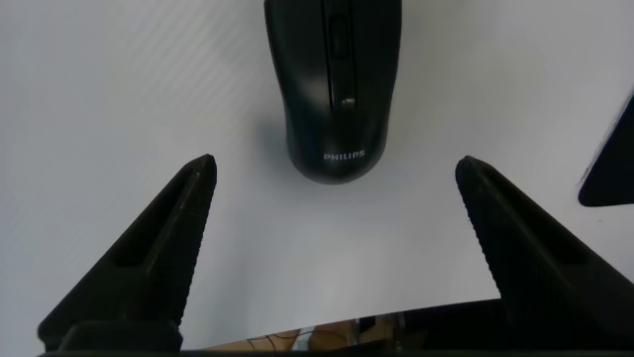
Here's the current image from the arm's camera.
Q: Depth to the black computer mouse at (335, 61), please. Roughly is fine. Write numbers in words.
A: One hundred thirty-four millimetres.
